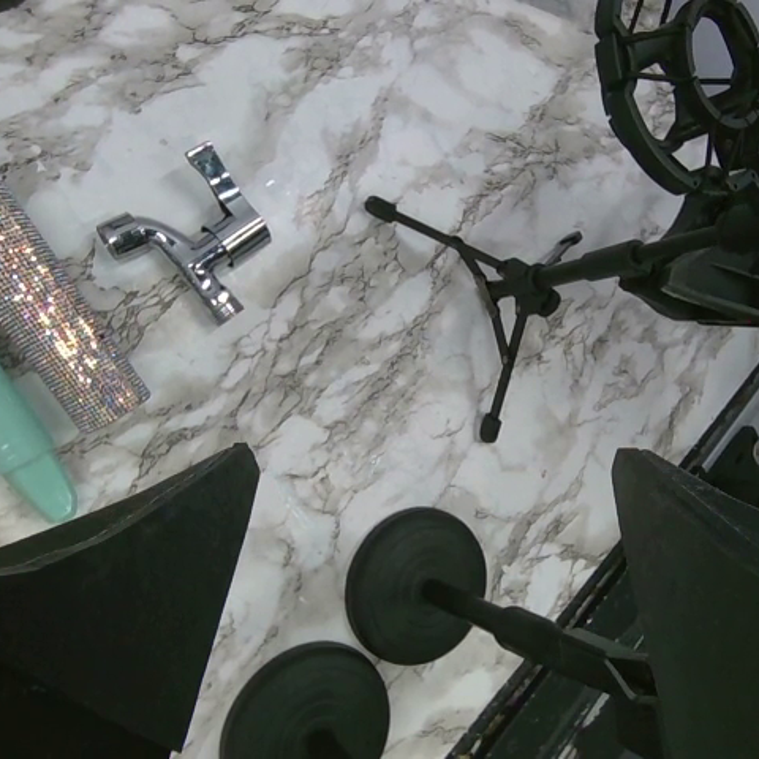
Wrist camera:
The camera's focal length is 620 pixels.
Prompt: Find the left/right offset of the glitter mic relative to the tips of the gripper. I need it in cm.
Response: Around 21.0 centimeters to the left.

Prompt: Determine the axial distance between the fingertips and the glitter mic. I need it in cm.
Response: 15.0 centimeters in the pointing direction.

